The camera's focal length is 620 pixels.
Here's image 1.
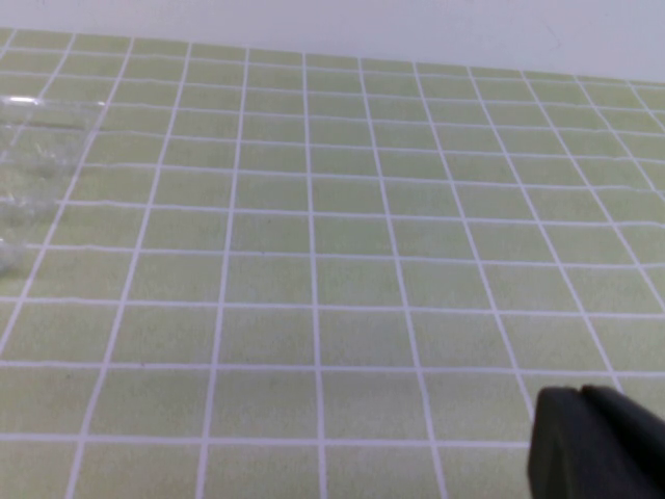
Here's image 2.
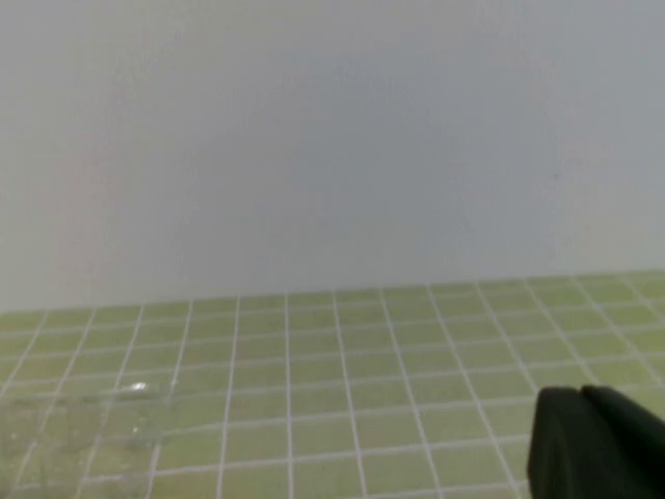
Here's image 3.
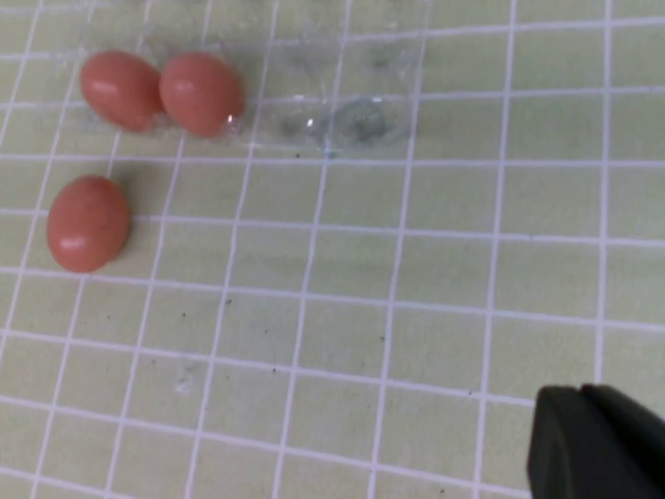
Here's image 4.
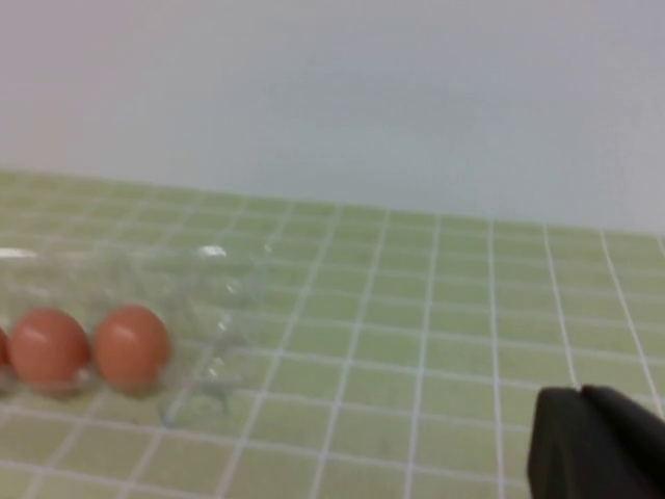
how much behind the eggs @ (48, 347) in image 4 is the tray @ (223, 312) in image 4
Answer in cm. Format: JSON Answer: {"value_cm": 9.2}
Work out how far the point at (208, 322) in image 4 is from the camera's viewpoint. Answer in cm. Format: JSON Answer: {"value_cm": 44.3}
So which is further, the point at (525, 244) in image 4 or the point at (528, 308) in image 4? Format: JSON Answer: {"value": "point at (525, 244) in image 4"}
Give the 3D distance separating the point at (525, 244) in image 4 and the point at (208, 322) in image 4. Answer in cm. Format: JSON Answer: {"value_cm": 27.6}
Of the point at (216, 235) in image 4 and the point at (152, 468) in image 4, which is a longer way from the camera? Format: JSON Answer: {"value": "point at (216, 235) in image 4"}
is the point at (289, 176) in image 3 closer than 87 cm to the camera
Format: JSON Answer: {"value": true}
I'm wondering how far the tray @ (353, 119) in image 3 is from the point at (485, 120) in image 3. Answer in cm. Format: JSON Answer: {"value_cm": 7.2}
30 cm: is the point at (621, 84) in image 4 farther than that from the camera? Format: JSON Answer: {"value": true}
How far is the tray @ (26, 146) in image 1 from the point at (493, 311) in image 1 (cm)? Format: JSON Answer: {"value_cm": 30.2}
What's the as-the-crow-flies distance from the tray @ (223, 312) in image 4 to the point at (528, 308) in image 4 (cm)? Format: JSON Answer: {"value_cm": 22.4}
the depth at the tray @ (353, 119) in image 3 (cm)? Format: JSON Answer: {"value_cm": 35.4}
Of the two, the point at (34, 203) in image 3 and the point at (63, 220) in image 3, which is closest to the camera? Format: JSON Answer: {"value": "point at (63, 220) in image 3"}
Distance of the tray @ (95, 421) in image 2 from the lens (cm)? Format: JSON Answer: {"value_cm": 47.9}
